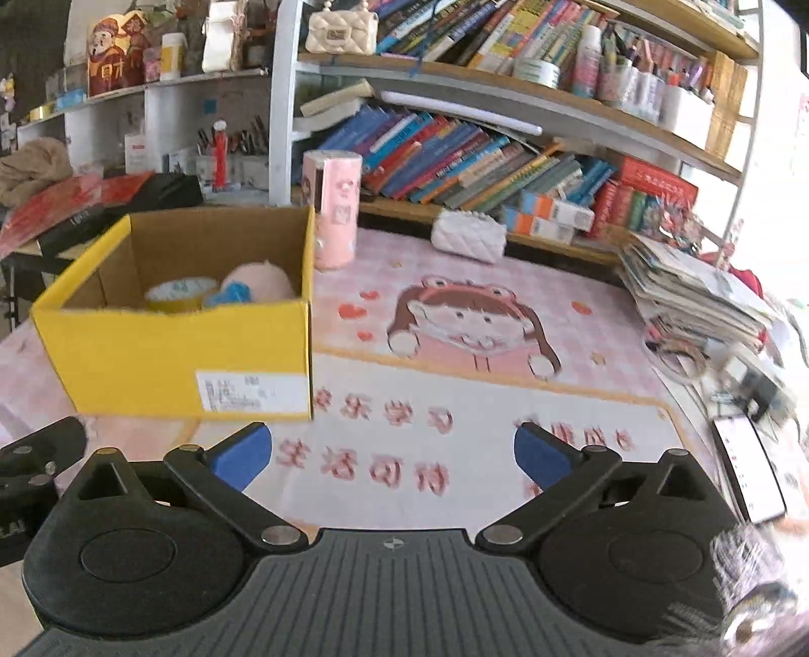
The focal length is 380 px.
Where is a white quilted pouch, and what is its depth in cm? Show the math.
Location: (476, 236)
Edges: (433, 224), (505, 243)
Span in the image = √((505 − 433)² + (243 − 224)²) = 74 px
True span ≈ 12.4 cm
Distance = focal length × true span ÷ span in the image = 380 × 12.4 ÷ 74 = 63.7 cm
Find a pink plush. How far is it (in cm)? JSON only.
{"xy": [268, 283], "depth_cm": 34.4}
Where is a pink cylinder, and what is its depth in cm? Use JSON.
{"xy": [332, 174], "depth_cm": 45.4}
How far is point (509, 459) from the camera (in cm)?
29.7
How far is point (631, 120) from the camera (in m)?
0.484
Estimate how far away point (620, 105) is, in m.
0.469
